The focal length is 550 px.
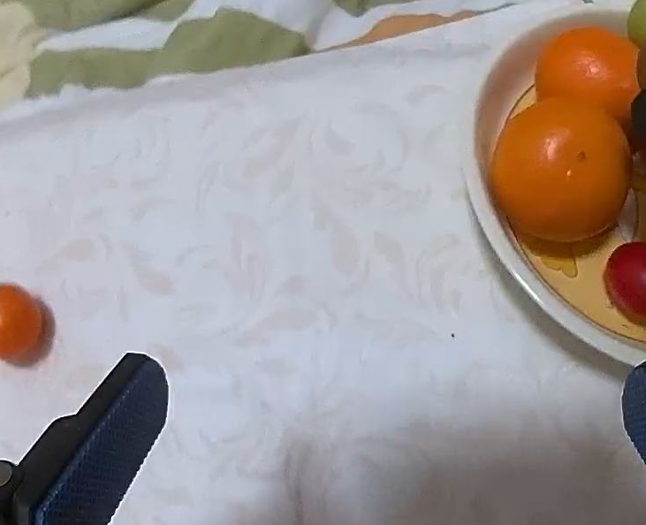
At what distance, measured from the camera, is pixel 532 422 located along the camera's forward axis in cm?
19.9

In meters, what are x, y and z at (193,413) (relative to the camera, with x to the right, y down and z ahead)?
(-0.055, 0.063, 0.218)

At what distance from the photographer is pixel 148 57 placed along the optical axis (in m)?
0.542

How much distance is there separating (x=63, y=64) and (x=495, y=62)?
536 millimetres

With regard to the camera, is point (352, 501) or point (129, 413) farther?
point (352, 501)

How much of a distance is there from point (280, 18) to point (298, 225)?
323 millimetres

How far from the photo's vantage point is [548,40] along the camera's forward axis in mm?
239

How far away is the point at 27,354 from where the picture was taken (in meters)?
0.235

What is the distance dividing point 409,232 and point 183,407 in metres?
0.124

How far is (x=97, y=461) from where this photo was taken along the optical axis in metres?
0.086

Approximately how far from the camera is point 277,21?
482mm

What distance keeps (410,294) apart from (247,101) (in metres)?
0.135

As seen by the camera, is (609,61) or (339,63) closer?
(609,61)

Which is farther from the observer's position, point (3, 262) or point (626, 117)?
point (3, 262)

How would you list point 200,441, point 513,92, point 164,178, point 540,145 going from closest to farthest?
point 540,145, point 200,441, point 513,92, point 164,178

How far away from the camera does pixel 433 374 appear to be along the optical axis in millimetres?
213

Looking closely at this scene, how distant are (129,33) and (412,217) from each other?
0.498 meters

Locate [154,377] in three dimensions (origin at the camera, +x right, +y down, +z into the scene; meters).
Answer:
(-0.036, 0.025, 0.111)

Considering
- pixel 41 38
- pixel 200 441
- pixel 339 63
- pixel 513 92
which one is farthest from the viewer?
pixel 41 38

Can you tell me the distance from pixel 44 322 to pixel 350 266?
0.498ft

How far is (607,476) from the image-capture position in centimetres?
18.5

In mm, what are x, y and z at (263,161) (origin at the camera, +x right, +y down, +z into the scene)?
(-29, -49, 262)

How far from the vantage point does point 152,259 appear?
24.8cm
